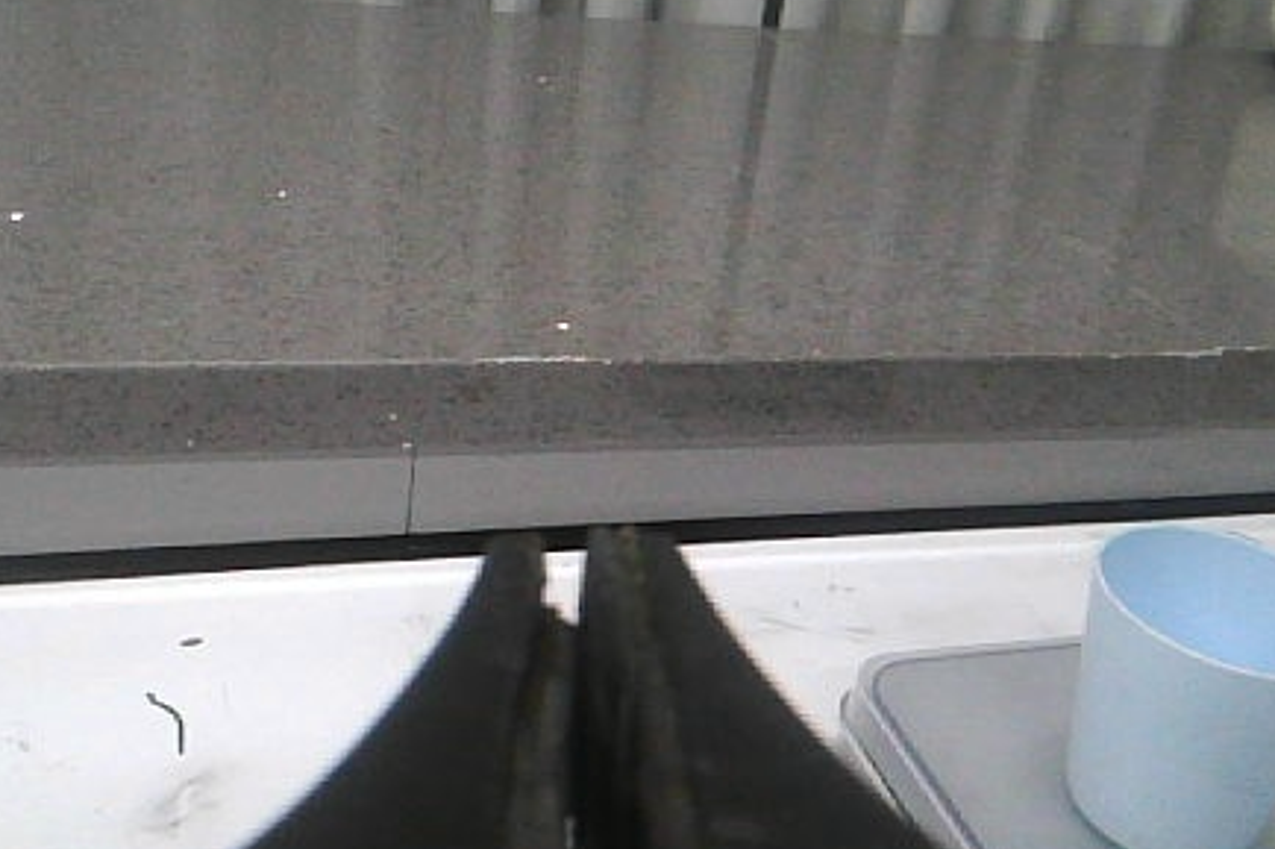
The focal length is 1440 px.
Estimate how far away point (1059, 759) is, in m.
0.481
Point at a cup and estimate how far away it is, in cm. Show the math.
Location: (1229, 624)
Endpoints: (1113, 839), (1259, 547)
Apparent size = sqrt((1259 - 1113)^2 + (839 - 547)^2) = 326 px
Real size: about 10.1 cm
Distance from the camera = focal length * real size / apparent size = 1440 * 10.1 / 326 = 44.6 cm
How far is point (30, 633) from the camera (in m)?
0.544
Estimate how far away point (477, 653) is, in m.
0.099
